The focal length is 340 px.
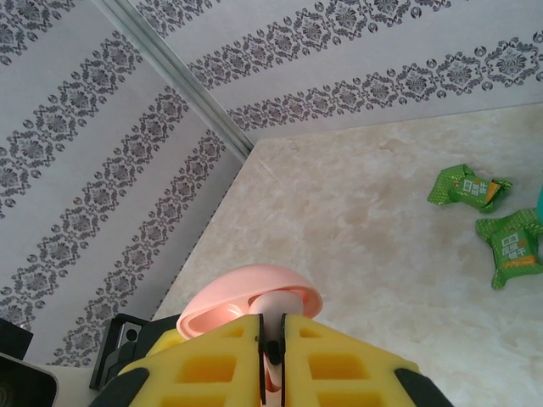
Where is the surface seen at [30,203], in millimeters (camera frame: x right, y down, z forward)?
(-404, -5, 554)

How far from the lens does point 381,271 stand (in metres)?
0.434

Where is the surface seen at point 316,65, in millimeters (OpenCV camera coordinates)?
(75, -240, 563)

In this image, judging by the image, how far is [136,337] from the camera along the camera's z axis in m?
0.172

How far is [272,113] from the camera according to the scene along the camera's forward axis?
721 millimetres

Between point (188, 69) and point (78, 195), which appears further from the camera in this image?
point (188, 69)

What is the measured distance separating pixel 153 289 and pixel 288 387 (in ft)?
2.354

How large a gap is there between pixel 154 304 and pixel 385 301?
50.8cm

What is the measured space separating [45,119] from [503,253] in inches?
27.32

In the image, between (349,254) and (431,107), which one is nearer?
(349,254)

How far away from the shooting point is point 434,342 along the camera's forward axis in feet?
1.151

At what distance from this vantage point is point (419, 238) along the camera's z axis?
43.1 cm

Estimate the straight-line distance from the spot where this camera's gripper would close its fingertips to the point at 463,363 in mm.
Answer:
322

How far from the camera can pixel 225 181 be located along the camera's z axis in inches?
33.09

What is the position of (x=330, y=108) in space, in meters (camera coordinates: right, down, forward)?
(0.111, -0.187, 0.630)

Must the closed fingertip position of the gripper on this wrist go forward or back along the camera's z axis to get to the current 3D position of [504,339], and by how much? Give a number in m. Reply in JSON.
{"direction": "forward", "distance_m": 0.225}

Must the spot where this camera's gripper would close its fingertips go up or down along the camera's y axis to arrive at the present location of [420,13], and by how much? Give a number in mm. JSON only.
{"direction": "up", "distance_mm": 281}

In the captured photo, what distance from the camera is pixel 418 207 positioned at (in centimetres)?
45.9

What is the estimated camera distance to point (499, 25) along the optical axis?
0.393m

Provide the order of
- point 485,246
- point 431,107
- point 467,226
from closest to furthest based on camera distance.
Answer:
point 485,246 < point 467,226 < point 431,107

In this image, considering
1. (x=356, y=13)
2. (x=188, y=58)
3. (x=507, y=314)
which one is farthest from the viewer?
(x=188, y=58)

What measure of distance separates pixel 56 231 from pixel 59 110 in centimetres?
21.3

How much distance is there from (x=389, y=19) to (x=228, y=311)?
475 mm

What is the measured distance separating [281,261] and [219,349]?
48.3 cm

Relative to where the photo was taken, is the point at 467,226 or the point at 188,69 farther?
the point at 188,69

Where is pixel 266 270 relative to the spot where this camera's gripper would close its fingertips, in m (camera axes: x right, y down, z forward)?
(-0.002, -0.015, 0.013)

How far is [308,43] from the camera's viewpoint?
1.750 feet
